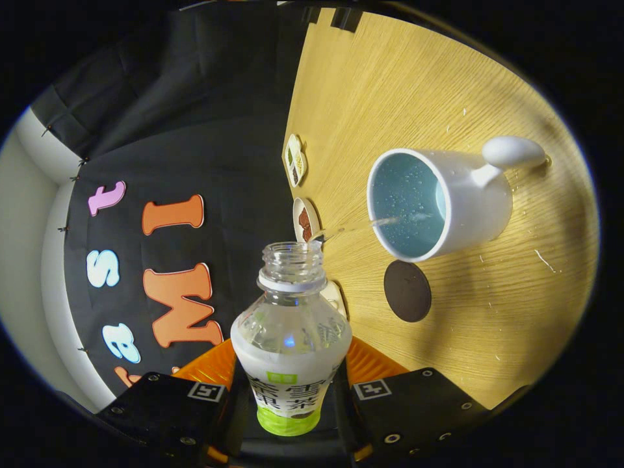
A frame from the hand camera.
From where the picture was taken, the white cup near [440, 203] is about 155 mm away.
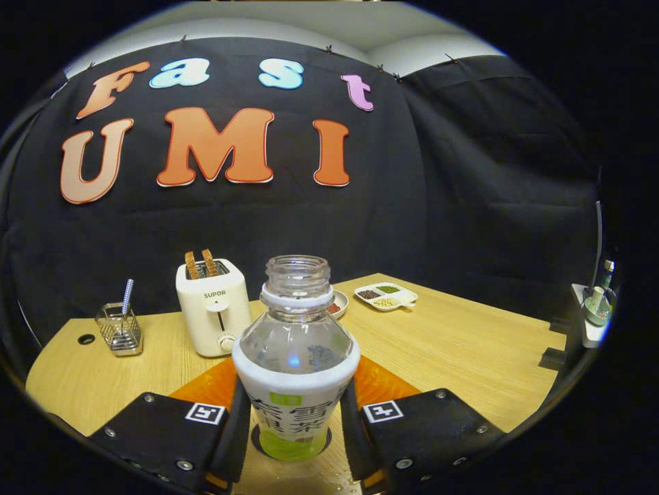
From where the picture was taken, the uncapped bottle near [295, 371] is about 79 mm away.
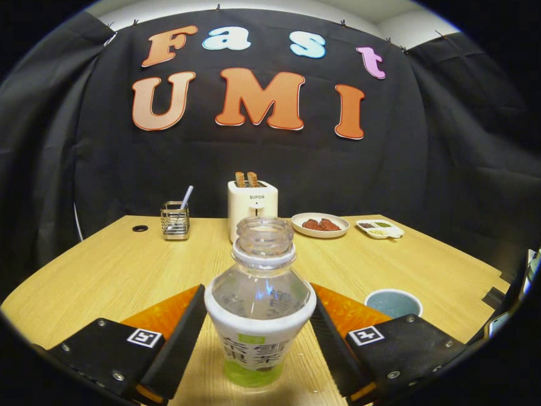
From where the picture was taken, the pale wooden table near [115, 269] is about 304 mm away.
